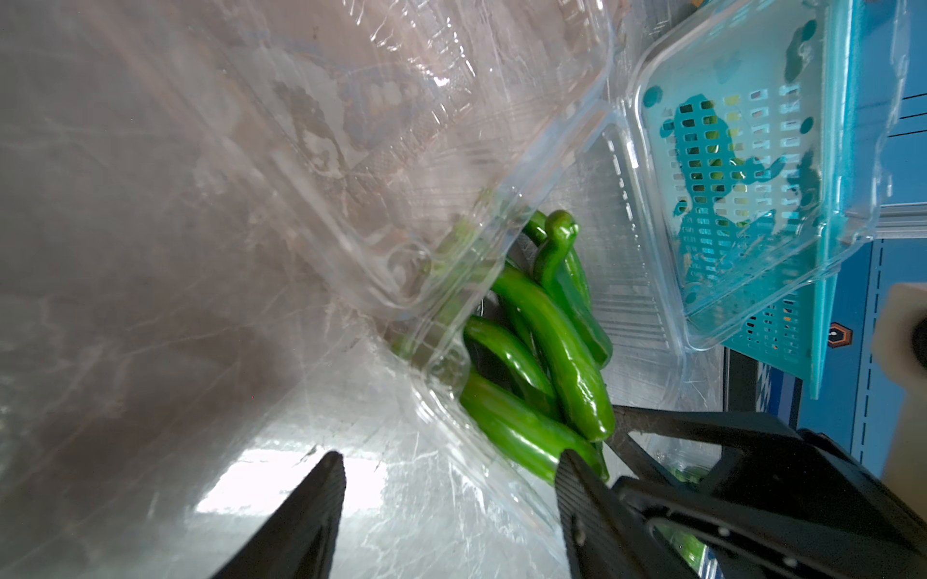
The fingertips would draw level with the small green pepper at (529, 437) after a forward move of 2 centimeters.
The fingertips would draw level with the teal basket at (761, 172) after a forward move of 17 centimeters.
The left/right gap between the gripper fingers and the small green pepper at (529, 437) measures 3 centimeters right.
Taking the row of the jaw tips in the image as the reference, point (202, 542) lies below it.
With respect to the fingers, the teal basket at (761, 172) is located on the right.
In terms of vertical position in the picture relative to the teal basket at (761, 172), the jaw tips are further down.
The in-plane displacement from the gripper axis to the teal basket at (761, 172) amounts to 21 centimeters right and 5 centimeters up.
